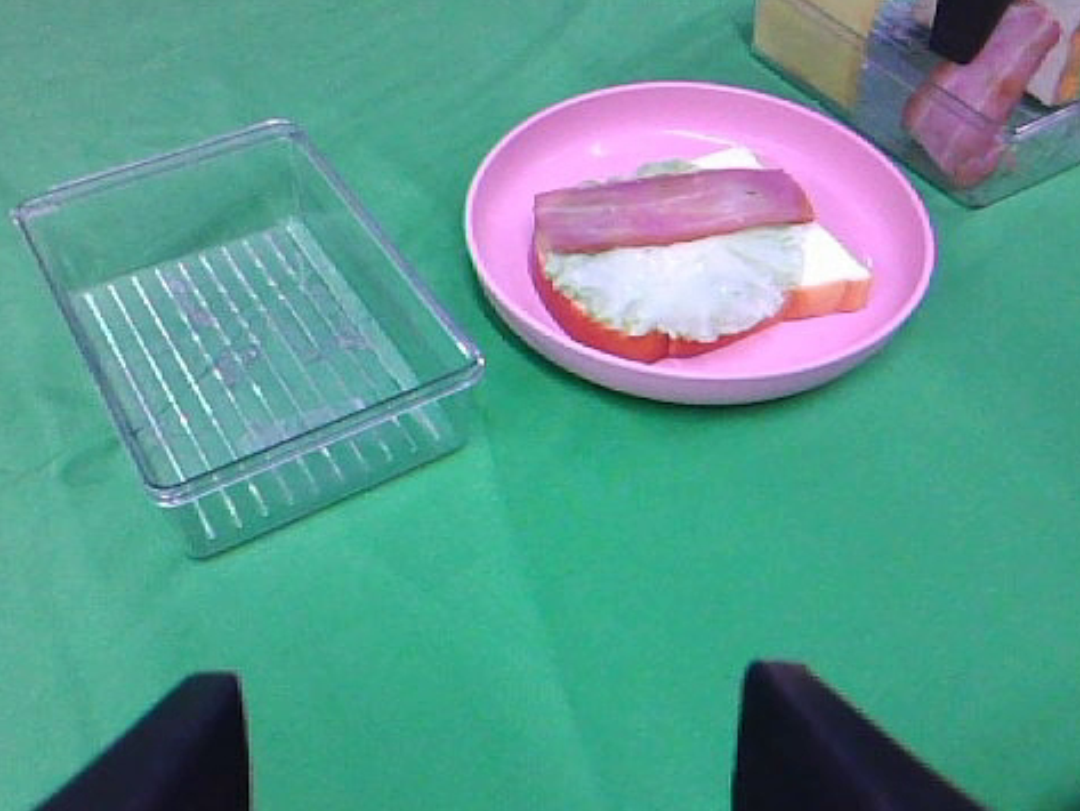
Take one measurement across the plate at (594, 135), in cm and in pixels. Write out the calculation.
True size ≈ 20.7 cm
Edges: (466, 243), (935, 243)
Size in pixels = 935 − 466 = 469 px
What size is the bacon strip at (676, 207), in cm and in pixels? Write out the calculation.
True size ≈ 12.6 cm
Edges: (535, 223), (805, 193)
Size in pixels = √((805 − 535)² + (223 − 193)²) = 272 px
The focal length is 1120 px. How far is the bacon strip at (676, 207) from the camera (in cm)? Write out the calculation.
Distance = focal length × true size / size in pixels = 1120 × 12.6 / 272 = 51.9 cm
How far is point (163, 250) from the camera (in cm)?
53.6
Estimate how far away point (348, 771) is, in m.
0.38
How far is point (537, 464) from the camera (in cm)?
45.9
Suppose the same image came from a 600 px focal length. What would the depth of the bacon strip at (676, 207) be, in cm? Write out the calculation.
Distance = focal length × true size / size in pixels = 600 × 12.6 / 272 = 27.8 cm
